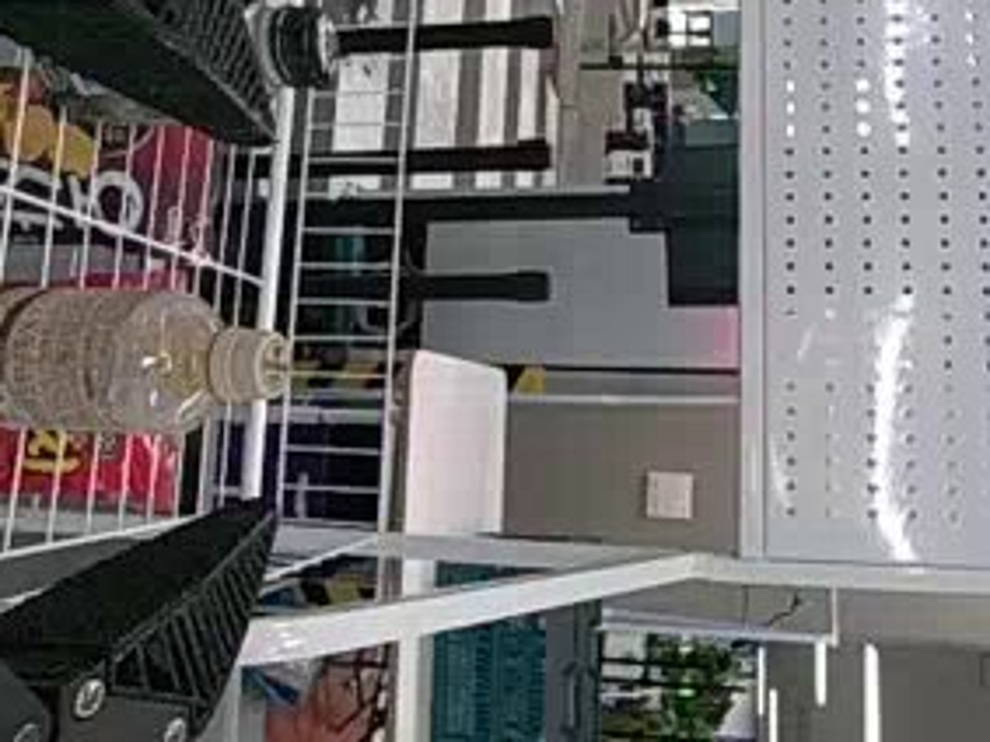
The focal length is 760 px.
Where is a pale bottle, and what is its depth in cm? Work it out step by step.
Location: (89, 358)
Endpoints: (118, 288), (118, 432)
Apparent size = 432 - 288 = 144 px
Physical size ≈ 5.7 cm
Depth = focal length × physical size / apparent size = 760 × 5.7 / 144 = 30.1 cm
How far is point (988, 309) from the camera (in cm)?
48.1
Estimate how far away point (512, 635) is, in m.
1.314
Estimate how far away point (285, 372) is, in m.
0.322
